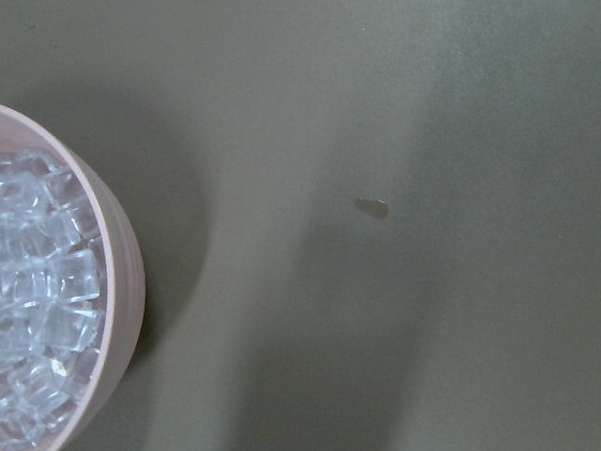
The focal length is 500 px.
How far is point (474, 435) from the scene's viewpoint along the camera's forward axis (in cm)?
28.0

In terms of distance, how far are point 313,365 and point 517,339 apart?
4.74 inches

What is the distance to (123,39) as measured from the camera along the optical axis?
35.2 cm

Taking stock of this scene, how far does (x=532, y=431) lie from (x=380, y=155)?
18.1cm

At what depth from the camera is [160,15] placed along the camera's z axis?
348 millimetres

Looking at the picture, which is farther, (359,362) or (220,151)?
(220,151)

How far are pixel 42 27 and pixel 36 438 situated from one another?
28.1 cm

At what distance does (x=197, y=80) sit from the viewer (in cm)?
33.7

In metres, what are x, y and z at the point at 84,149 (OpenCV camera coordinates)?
(-0.150, -0.053, 0.348)

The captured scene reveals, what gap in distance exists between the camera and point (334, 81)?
31.9cm

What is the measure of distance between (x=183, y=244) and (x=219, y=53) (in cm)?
13.1

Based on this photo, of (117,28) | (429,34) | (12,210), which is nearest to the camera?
(12,210)

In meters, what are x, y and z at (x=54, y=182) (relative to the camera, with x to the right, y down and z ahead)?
(-0.138, -0.024, 0.281)

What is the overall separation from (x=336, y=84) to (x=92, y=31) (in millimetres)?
182

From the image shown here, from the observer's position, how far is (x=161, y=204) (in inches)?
13.09

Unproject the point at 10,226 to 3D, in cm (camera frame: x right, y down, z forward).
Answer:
(-16.3, 0.1, 28.2)

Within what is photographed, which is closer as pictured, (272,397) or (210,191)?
(272,397)

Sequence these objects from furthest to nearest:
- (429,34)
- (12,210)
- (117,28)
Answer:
(117,28) > (429,34) > (12,210)

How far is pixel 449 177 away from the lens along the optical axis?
0.979 feet

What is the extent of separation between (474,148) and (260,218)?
13.9cm

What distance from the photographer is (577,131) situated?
287 mm

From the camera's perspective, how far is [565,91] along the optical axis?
29.1cm

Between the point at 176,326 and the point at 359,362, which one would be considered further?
the point at 176,326
